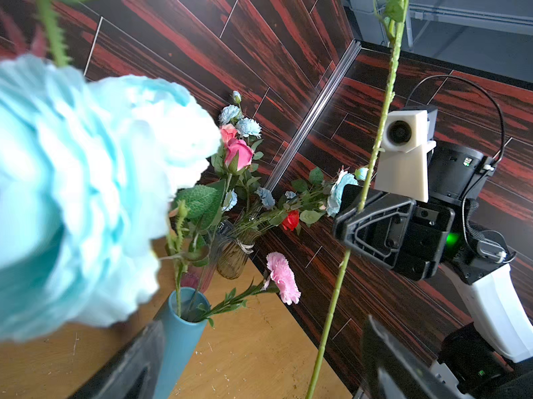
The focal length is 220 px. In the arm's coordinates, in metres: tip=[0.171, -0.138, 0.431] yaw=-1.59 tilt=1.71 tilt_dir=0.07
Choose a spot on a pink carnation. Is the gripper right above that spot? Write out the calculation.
Pink carnation: pixel (283, 277)
Where the gripper would land: below the image
Error right in the image: about 0.087 m
Error up in the image: about 0.194 m
Image right, in the arm's axes = (cos(yaw), sin(yaw)) = (cos(-1.59), sin(-1.59)) = (-0.019, -1.000)
Image up, in the arm's axes = (-sin(yaw), cos(yaw)) = (1.000, -0.019)
Move = error right * image right + error up * image up = 0.087 * (-0.019, -1.000) + 0.194 * (1.000, -0.019) = (0.192, -0.091) m
Goal = tip + move = (0.171, -0.138) + (0.192, -0.091) = (0.363, -0.229) m
Length of the move = sqrt(0.192^2 + (-0.091)^2) = 0.212 m
Lined up (within 0.02 m)? 0.212 >= 0.02, so no
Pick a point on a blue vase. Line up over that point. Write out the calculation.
Blue vase: pixel (180, 333)
Where the gripper would land: below the image
Error right in the image: about 0.002 m
Error up in the image: about 0.187 m
Image right, in the arm's axes = (cos(yaw), sin(yaw)) = (cos(-1.59), sin(-1.59)) = (-0.019, -1.000)
Image up, in the arm's axes = (-sin(yaw), cos(yaw)) = (1.000, -0.019)
Move = error right * image right + error up * image up = 0.002 * (-0.019, -1.000) + 0.187 * (1.000, -0.019) = (0.187, -0.006) m
Goal = tip + move = (0.171, -0.138) + (0.187, -0.006) = (0.358, -0.144) m
Length of the move = sqrt(0.187^2 + (-0.006)^2) = 0.187 m
Already lined up (within 0.02 m)? 0.187 >= 0.02, so no
